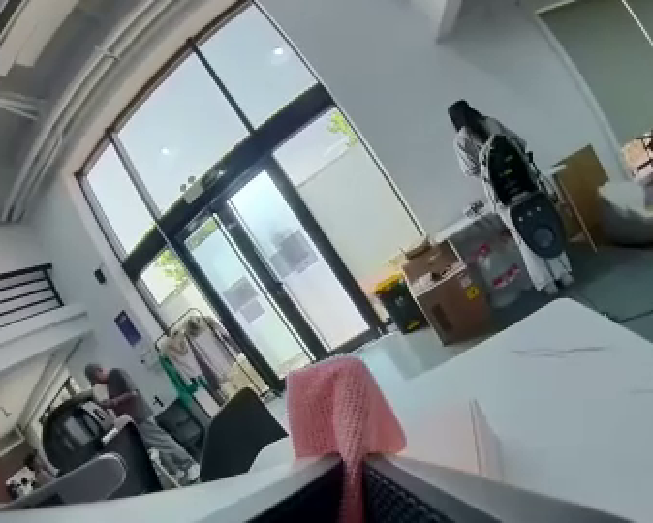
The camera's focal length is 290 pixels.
Does the surface at (x=359, y=303) lie beyond 600cm of the camera? True or false? -> false
I'd like the distance from the camera to the surface at (x=84, y=334). In centimeters, please. Round it. -> 368
Give an estimate of the distance between the surface at (x=84, y=334) and the surface at (x=359, y=303). In centimeters, please. Round it. -> 402
Need depth of the surface at (x=330, y=155) from the camera. In centimeters, please. Round it. -> 303
Which one is more distant from the lens: the surface at (x=574, y=254) or the surface at (x=382, y=194)? -> surface at (x=382, y=194)
Quick one: the surface at (x=481, y=134) nearer the lens than the surface at (x=142, y=217)? True or false? -> true
